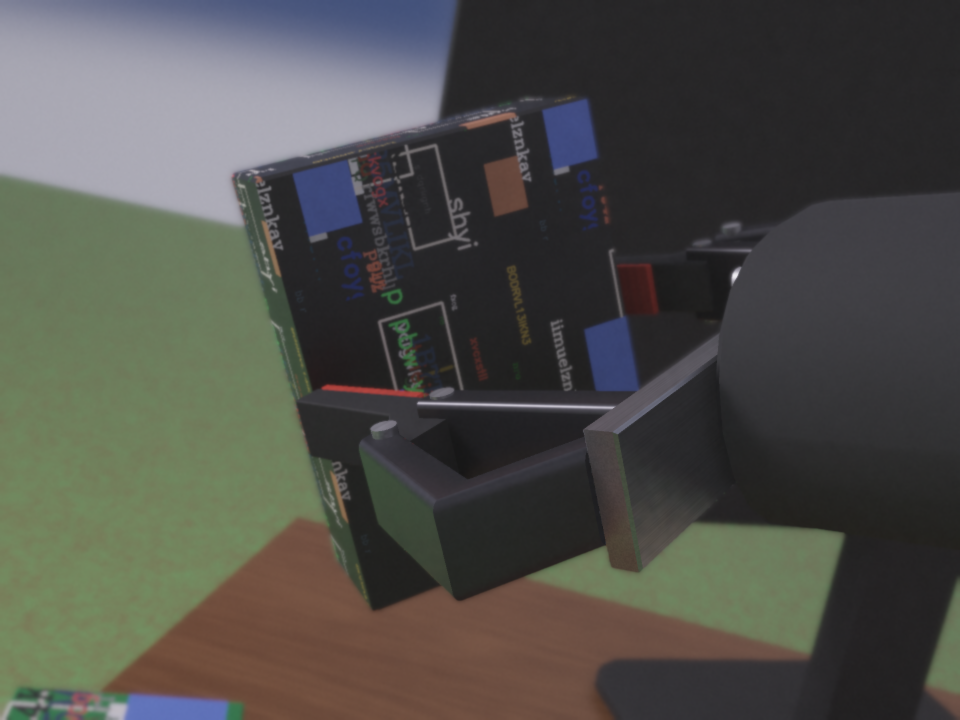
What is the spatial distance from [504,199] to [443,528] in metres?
0.10

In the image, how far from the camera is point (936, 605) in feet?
1.82

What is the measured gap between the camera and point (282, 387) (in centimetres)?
305.1

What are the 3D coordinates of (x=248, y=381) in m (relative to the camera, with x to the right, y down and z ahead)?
(-0.649, 0.060, 3.050)

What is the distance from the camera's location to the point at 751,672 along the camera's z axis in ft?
2.17

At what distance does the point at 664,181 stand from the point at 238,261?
428.7 cm

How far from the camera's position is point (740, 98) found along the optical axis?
473 millimetres

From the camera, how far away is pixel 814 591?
2.33 metres

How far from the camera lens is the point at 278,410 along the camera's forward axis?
112.51 inches

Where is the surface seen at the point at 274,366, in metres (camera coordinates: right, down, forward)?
(-0.610, 0.019, 3.232)

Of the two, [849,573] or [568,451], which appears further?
[849,573]

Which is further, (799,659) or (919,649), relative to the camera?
(799,659)

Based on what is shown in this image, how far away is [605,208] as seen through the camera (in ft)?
0.81

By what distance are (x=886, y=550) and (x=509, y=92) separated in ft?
0.95

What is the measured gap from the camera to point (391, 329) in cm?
23.3

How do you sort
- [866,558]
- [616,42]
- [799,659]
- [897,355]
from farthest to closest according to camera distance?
[799,659] → [866,558] → [616,42] → [897,355]

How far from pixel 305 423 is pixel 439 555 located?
0.07 metres
